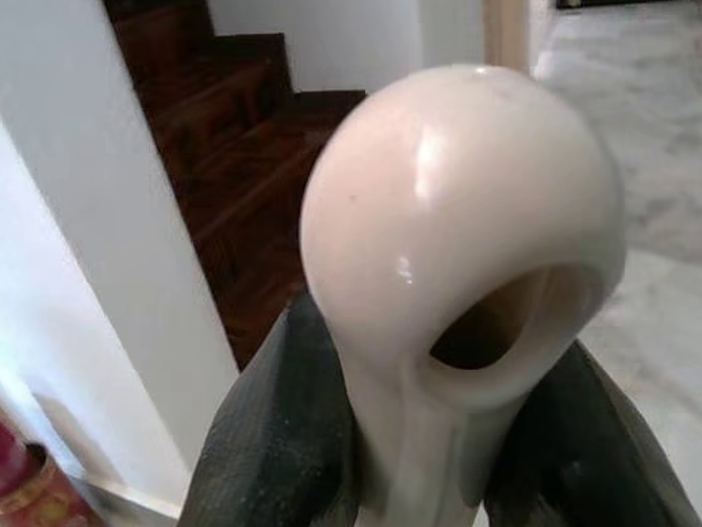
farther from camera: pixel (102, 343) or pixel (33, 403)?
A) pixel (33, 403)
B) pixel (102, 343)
A
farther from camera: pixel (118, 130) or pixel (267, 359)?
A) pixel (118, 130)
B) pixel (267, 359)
A
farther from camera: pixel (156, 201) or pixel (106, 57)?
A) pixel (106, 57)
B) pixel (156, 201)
B
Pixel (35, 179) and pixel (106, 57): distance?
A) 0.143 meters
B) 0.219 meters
A
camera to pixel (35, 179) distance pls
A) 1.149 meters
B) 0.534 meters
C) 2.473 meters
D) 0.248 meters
B
